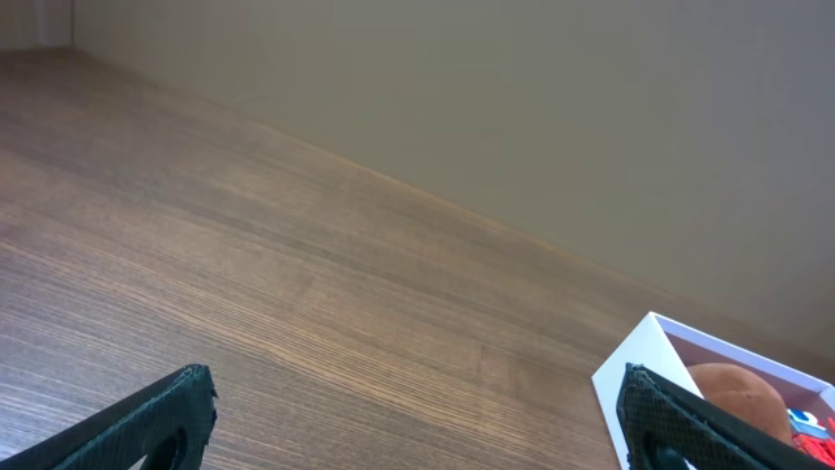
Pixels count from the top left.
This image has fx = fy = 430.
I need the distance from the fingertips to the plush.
35.3 cm
